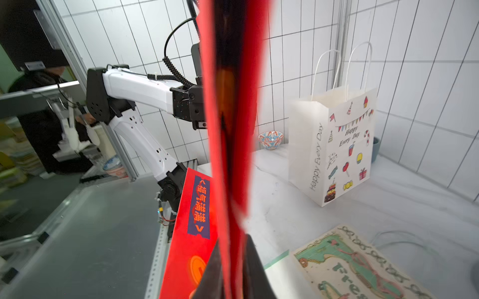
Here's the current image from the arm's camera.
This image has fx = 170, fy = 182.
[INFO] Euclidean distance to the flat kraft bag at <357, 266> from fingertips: 39.0 centimeters
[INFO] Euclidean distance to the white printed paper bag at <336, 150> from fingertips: 42.7 centimeters
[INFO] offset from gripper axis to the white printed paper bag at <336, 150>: right by 26.2 centimeters / down by 10.5 centimeters
